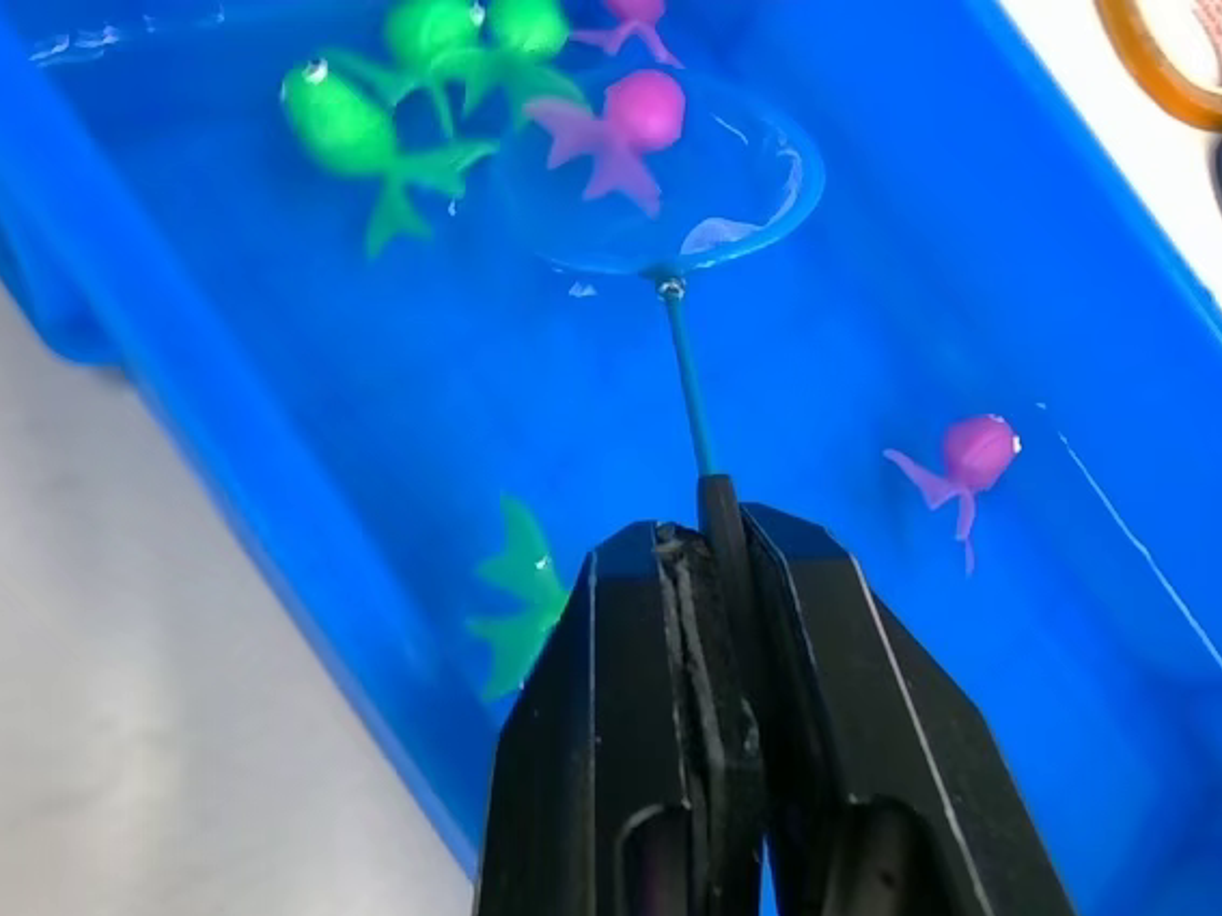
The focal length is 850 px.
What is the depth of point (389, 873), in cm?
14.9
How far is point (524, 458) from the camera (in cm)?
17.3
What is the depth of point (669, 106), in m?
0.174
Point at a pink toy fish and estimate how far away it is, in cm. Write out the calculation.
Pixel: (628, 117)
Edge pixels: (524, 109), (670, 147)
Apparent size = √((670 − 524)² + (147 − 109)²) = 151 px
Actual size ≈ 3.1 cm
Distance from the camera = focal length × actual size ÷ apparent size = 850 × 3.1 ÷ 151 = 17.5 cm
